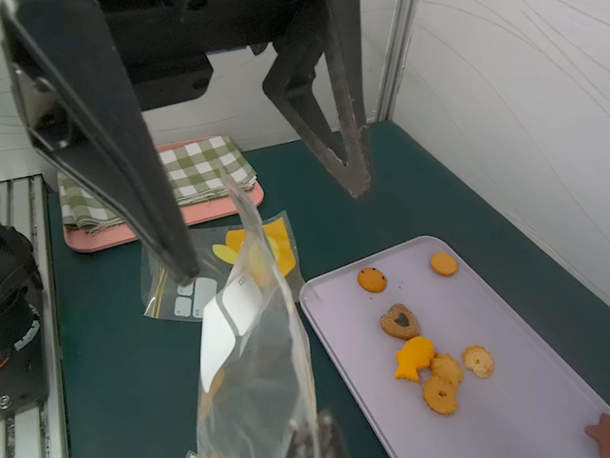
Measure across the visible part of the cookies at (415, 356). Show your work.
Real size ≈ 6.4 cm
Edge pixels: (397, 378), (429, 340)
Size in the image = √((429 − 397)² + (378 − 340)²) = 50 px
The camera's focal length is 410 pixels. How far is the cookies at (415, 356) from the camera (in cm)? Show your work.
Distance = focal length × real size ÷ size in the image = 410 × 6.4 ÷ 50 = 52.5 cm
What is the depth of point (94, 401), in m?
0.451
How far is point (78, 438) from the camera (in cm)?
42.3
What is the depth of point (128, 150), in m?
0.116
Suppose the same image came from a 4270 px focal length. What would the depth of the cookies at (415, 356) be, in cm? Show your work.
Distance = focal length × real size ÷ size in the image = 4270 × 6.4 ÷ 50 = 546.6 cm
